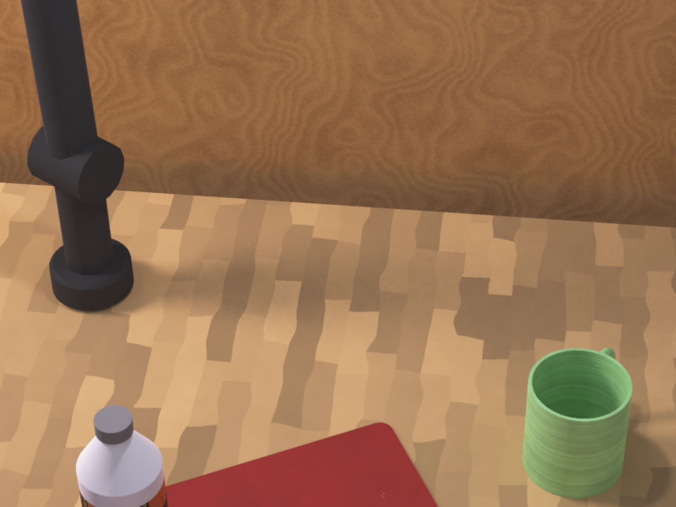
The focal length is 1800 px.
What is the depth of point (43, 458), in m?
1.597
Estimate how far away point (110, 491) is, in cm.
140.2
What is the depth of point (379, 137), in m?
1.848
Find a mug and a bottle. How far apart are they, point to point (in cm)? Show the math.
Mug: pixel (572, 442), depth: about 150.7 cm
Bottle: pixel (120, 465), depth: about 139.9 cm
Offset across the image: about 36.6 cm
Depth offset = 150.7 - 139.9 = 10.8 cm
Distance = sqrt(offset across the image^2 + depth offset^2) = sqrt(36.6^2 + 10.8^2) = 38.2 cm
